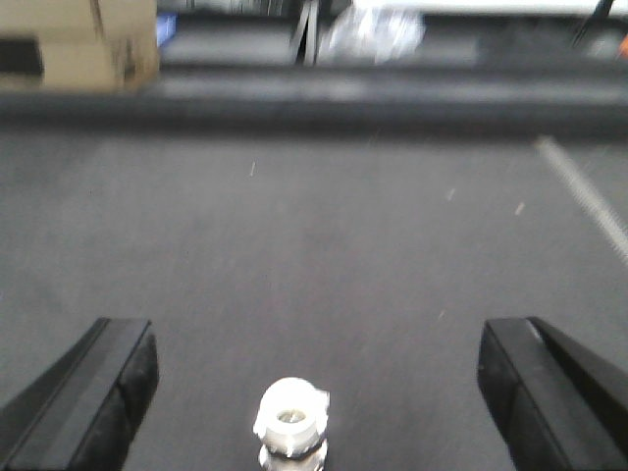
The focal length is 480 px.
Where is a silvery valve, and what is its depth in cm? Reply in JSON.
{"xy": [290, 422], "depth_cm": 35.2}
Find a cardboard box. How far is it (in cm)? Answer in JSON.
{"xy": [42, 19], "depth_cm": 79.7}
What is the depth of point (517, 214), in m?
0.686
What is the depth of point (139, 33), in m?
0.891
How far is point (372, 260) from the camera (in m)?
0.598
